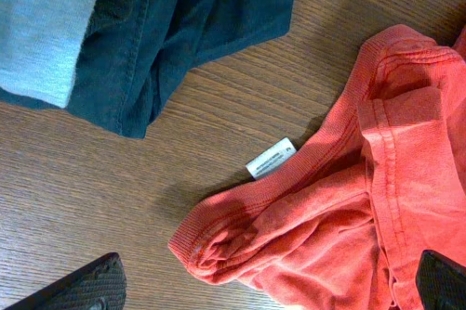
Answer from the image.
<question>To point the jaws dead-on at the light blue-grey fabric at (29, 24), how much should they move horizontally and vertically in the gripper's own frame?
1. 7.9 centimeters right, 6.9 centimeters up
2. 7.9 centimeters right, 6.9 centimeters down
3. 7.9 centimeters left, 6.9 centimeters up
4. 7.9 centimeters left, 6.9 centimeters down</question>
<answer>3.</answer>
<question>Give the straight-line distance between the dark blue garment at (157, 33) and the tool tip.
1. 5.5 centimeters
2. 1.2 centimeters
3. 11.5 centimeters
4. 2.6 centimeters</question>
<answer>3.</answer>
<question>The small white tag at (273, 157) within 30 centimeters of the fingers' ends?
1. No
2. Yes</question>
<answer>2.</answer>
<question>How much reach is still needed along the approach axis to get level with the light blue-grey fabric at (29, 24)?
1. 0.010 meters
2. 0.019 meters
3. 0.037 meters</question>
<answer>3.</answer>
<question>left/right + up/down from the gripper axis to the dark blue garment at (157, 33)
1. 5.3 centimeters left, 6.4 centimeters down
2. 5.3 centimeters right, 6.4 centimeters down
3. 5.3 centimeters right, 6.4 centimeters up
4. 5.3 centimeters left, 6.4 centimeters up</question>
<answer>4.</answer>
